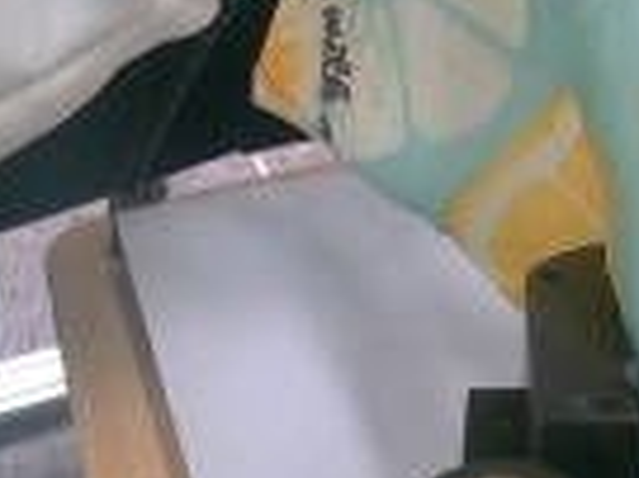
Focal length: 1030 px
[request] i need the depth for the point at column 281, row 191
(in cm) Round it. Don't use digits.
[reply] forty-four centimetres
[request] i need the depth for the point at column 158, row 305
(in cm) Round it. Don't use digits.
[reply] forty centimetres
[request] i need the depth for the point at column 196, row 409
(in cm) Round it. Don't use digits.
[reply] thirty-six centimetres
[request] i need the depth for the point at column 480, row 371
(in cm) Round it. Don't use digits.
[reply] thirty-five centimetres
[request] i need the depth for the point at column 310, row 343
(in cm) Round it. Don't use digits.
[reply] thirty-seven centimetres
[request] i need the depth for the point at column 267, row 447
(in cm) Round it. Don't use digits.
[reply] thirty-four centimetres
